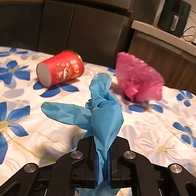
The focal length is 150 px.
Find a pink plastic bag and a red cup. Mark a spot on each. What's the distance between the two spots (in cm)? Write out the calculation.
Pink plastic bag: pixel (137, 80), depth: about 31.1 cm
Red cup: pixel (61, 70), depth: about 28.3 cm
Gap across the image: about 15.5 cm
Depth gap = 31.1 - 28.3 = 2.8 cm
Distance = sqrt(gap across the image^2 + depth gap^2) = sqrt(15.5^2 + 2.8^2) = 15.8 cm
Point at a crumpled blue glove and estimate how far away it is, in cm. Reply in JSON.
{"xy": [103, 114], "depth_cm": 10.1}
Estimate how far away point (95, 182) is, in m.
0.07
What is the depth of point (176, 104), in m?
0.42
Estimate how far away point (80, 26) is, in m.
0.88
